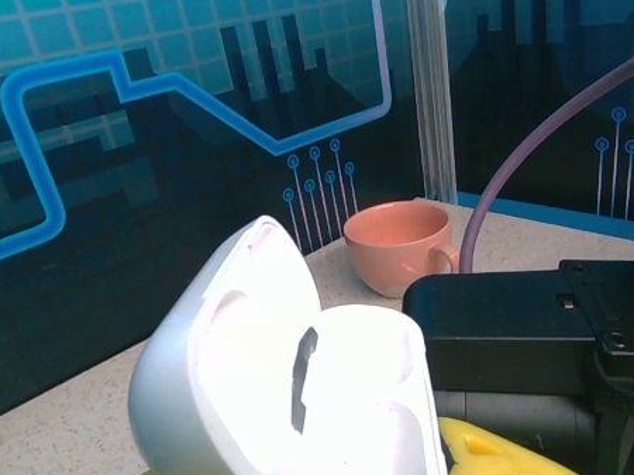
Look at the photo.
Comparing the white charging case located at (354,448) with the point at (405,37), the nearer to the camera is the white charging case located at (354,448).
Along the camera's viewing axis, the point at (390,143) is 0.817m out.
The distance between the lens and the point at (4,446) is 0.491m.
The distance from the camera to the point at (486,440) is 0.075m.
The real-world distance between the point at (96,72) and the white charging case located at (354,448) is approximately 0.551m.
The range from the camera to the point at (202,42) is 0.604m.
